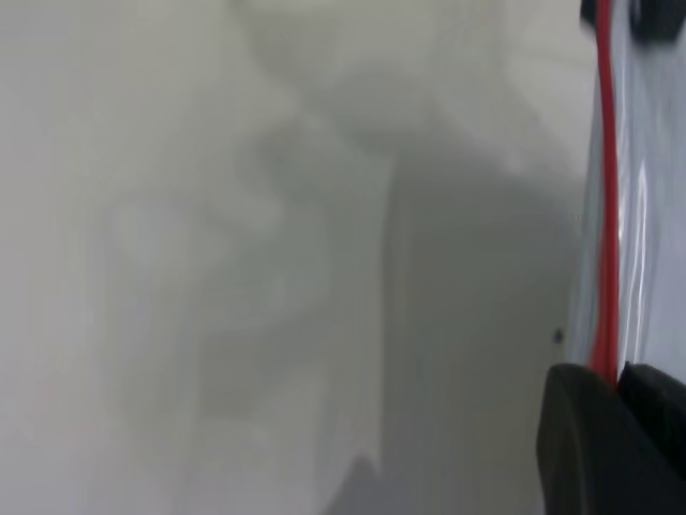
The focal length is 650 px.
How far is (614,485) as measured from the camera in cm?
8.6

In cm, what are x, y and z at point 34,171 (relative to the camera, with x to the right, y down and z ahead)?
(-11.7, -3.5, 24.5)

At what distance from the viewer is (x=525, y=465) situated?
229 mm

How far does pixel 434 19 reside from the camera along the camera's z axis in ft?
1.044

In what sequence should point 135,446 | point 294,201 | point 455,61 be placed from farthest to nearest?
point 455,61 > point 294,201 > point 135,446

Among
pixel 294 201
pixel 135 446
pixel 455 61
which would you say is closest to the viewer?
pixel 135 446

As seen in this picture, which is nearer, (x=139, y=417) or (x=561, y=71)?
(x=139, y=417)

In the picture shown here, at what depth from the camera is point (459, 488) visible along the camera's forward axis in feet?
0.719

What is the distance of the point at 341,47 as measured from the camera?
0.299m

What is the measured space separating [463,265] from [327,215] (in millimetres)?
57

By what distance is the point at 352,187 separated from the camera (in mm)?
265

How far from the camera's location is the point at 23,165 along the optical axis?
0.245m

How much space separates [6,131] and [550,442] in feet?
0.746

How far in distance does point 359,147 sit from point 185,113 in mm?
72

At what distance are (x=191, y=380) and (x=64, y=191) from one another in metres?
0.088

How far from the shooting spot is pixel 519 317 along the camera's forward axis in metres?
0.251

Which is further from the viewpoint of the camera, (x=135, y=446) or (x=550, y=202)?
(x=550, y=202)

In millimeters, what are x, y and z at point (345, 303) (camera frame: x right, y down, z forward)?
(-2, 14, 241)

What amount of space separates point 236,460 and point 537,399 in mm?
109

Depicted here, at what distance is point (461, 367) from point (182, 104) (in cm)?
15.3

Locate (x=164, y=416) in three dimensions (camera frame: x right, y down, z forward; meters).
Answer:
(-0.060, 0.049, 0.213)

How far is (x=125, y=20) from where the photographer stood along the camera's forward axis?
0.932 feet

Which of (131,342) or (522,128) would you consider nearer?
(131,342)
